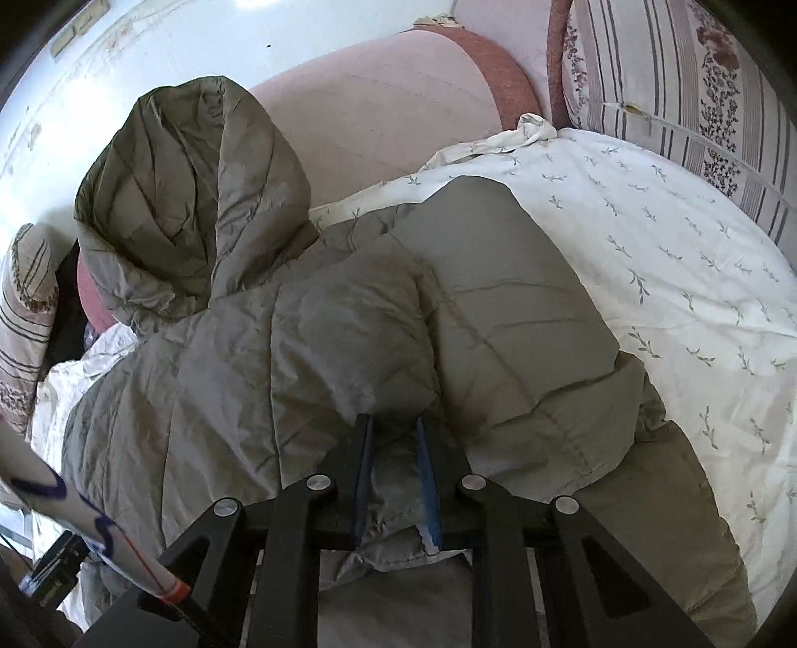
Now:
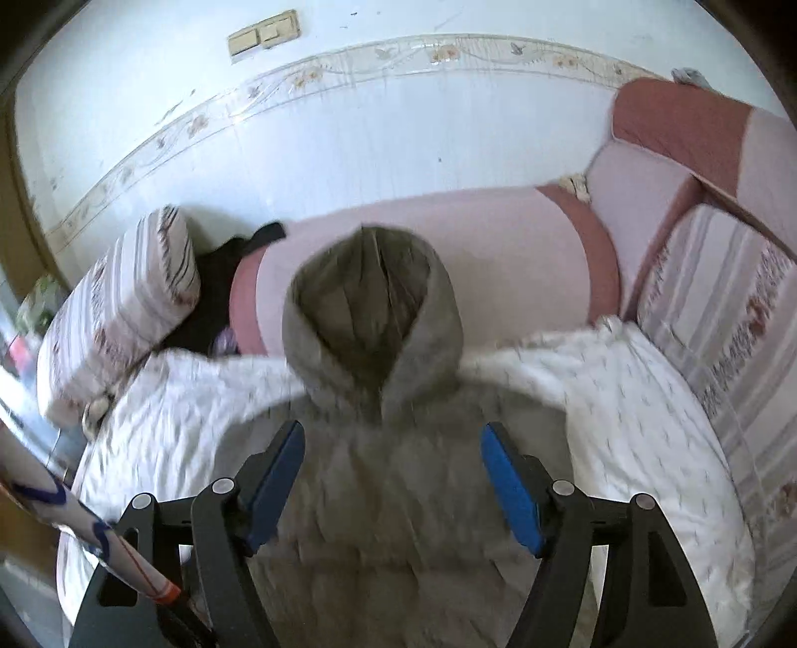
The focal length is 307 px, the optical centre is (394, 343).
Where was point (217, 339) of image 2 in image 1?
[85, 337]
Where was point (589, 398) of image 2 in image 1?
[547, 193]
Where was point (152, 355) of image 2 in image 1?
[40, 384]
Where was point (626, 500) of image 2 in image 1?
[696, 325]
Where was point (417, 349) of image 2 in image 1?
[232, 204]
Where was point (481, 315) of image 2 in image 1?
[338, 149]
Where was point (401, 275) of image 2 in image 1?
[198, 130]
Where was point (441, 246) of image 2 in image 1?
[262, 96]
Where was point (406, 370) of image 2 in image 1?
[226, 242]
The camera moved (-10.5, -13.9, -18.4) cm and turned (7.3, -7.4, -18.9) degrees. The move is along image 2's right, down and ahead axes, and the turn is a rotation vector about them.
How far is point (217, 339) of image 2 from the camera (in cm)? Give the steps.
Match in image 1: (85, 337)
Lens distortion: too large to triangulate
Depth by eye ≈ 62.5 cm
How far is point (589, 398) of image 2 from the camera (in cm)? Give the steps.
Match in image 1: (547, 193)
Lens distortion: too large to triangulate
Depth by eye ≈ 41.0 cm
